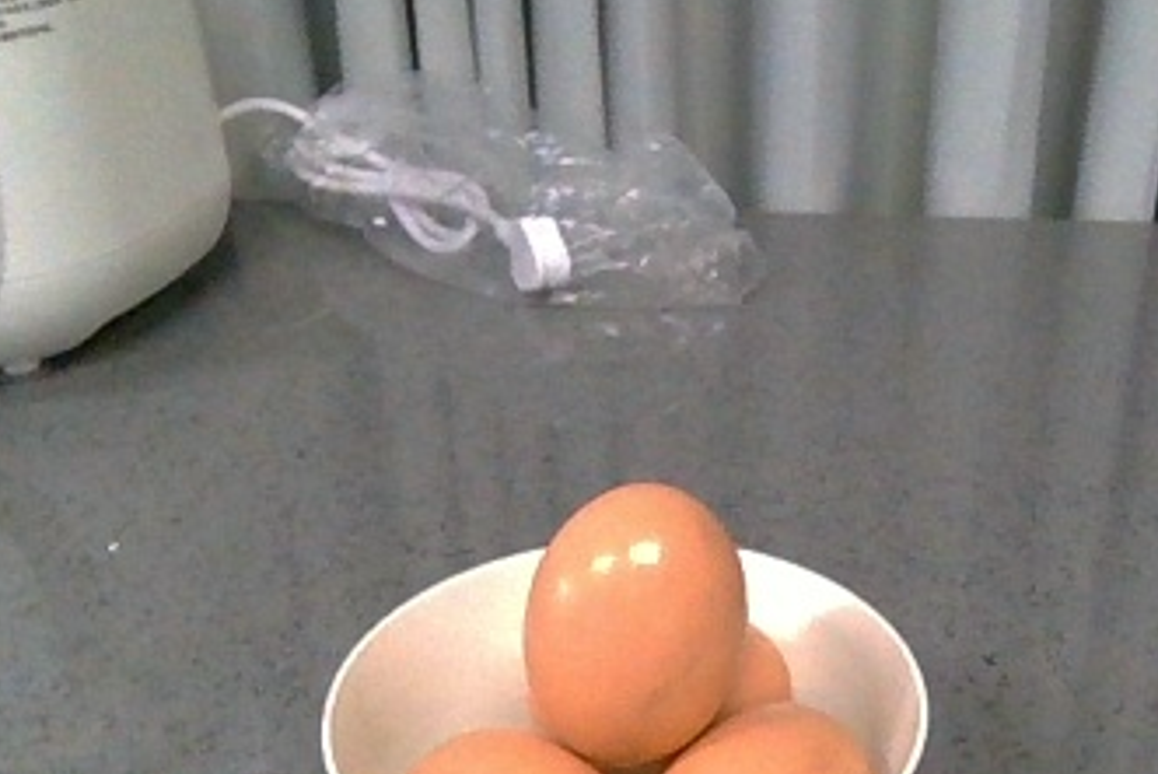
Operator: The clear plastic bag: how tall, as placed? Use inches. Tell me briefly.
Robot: I'd say 2.2 inches.
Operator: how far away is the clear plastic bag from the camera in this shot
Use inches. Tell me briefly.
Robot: Close to 25.3 inches.
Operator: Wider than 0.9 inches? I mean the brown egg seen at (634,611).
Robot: Yes
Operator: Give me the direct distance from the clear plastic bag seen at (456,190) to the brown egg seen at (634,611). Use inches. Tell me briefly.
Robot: Just about 17.2 inches.
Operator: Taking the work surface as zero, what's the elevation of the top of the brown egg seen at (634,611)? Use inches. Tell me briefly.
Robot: It reaches 3.2 inches.
